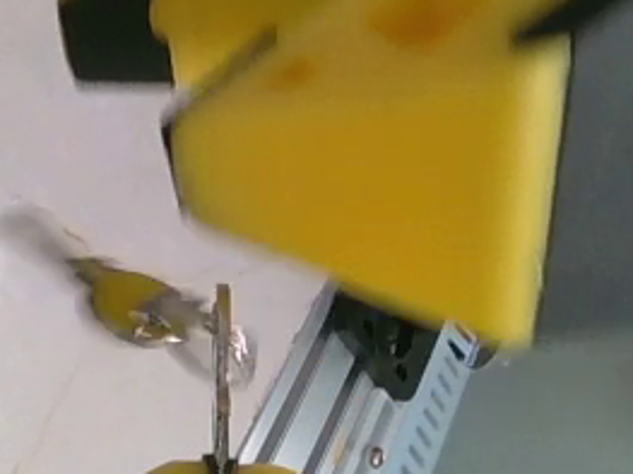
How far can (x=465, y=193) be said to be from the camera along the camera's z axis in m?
0.090

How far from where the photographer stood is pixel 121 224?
0.340 meters

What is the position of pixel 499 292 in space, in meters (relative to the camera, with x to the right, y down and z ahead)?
(0.018, 0.005, 0.097)

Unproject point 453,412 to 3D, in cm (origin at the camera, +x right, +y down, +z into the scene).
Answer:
(7.2, 9.3, 52.7)

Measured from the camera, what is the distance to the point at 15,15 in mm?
303

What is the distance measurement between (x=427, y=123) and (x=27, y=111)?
247 mm

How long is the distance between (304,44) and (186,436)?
29.2 centimetres

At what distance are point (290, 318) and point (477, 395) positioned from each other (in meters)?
0.177

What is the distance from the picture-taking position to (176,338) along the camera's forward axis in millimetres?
356

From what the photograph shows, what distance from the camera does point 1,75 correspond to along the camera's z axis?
299 mm

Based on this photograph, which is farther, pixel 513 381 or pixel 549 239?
pixel 513 381

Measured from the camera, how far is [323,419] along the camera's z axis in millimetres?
437

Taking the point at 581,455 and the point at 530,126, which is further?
the point at 581,455

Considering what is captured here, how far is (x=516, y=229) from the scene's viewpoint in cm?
9.2

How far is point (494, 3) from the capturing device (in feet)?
0.293

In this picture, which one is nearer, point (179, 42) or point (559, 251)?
point (559, 251)

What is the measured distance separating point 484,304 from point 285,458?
0.330m

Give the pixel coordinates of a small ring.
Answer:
[232,354]
